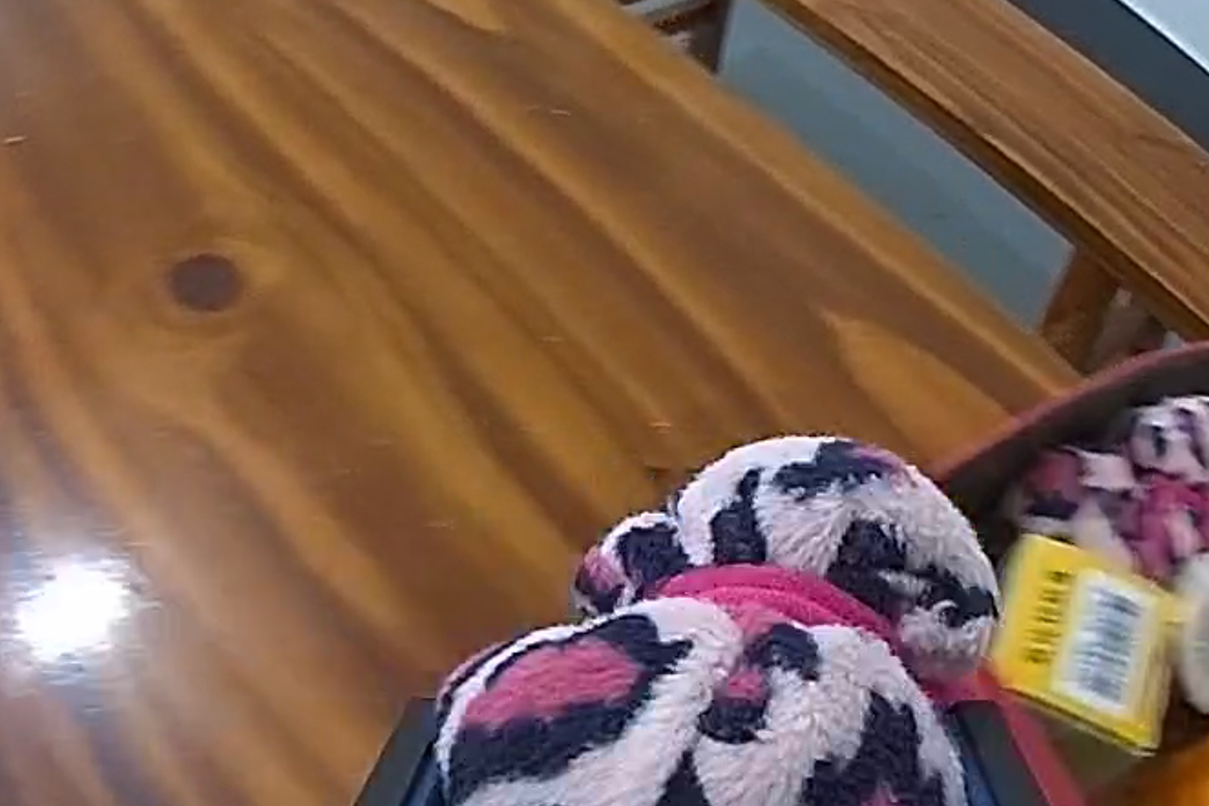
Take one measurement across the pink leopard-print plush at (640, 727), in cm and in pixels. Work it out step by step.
Real size ≈ 4.8 cm
Endpoints: (436, 710), (959, 754)
Size in pixels = √((959 - 436)² + (754 - 710)²) = 525 px
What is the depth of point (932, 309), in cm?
38.0
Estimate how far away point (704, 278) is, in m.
0.371
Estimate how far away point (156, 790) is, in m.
0.247
